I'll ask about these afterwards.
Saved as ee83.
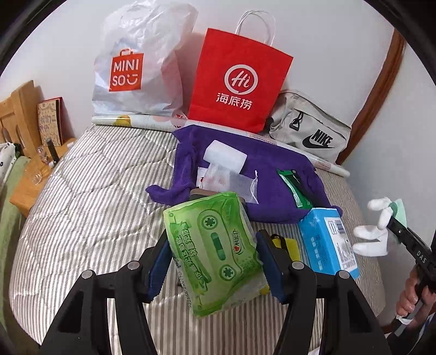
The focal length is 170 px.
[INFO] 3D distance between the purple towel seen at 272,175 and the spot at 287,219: 12.8cm
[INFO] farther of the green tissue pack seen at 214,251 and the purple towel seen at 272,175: the purple towel
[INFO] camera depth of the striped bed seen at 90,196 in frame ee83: 23.0cm
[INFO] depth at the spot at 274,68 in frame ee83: 32.6cm
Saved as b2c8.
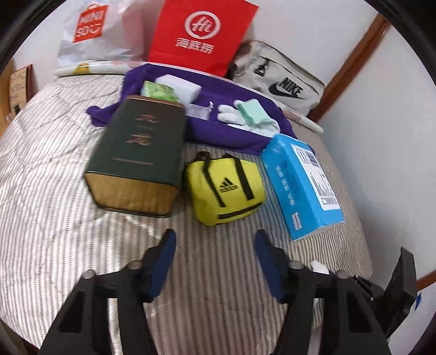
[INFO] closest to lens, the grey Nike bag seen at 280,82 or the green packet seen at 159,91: the green packet
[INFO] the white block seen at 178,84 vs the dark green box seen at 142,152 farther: the white block
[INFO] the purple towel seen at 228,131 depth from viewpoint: 23.2cm
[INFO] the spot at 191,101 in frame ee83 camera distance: 40.8cm
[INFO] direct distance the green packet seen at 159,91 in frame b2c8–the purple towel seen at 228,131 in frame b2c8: 11.8cm
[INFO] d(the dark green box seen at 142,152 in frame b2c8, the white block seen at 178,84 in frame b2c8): 21.6cm
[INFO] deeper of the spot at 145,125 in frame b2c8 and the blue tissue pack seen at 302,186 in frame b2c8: the blue tissue pack seen at 302,186 in frame b2c8
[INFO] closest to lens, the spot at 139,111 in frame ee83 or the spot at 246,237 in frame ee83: the spot at 246,237 in frame ee83
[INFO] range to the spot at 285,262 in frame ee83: 7.8cm
